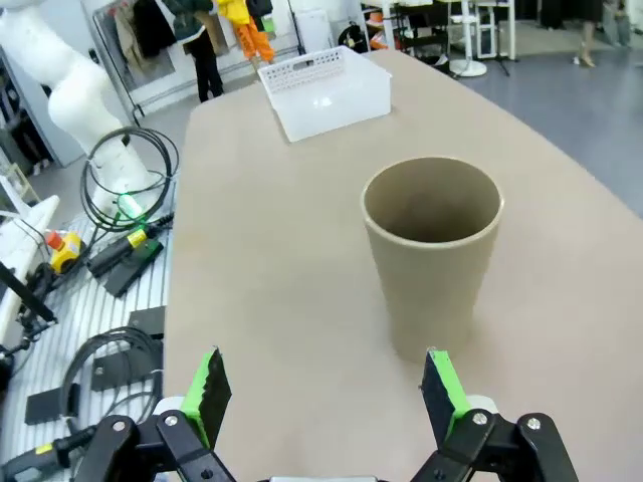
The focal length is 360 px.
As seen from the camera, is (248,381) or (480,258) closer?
(480,258)

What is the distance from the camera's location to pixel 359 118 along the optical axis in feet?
1.991

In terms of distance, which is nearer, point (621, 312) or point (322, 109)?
point (621, 312)

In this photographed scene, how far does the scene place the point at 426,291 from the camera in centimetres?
21.6

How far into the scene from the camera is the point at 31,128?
3.229m

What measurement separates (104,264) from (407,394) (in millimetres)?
691

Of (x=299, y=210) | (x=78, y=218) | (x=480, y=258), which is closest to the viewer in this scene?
(x=480, y=258)

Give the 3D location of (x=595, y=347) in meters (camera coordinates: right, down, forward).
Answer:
(0.251, 0.087, 0.262)

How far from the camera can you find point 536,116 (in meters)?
2.038

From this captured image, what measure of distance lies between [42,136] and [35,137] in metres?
0.354

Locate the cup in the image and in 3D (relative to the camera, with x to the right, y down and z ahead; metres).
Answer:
[432,272], at (0.062, 0.011, 0.200)

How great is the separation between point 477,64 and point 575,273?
3037 mm

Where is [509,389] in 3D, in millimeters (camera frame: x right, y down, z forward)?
(157, 114, 264)

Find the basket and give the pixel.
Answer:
[342, 105]

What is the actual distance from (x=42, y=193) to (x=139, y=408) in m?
4.028

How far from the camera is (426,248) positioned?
0.607 feet

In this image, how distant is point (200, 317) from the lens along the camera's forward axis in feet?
1.269

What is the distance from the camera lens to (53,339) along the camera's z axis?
23.87 inches

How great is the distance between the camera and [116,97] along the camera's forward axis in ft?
10.608
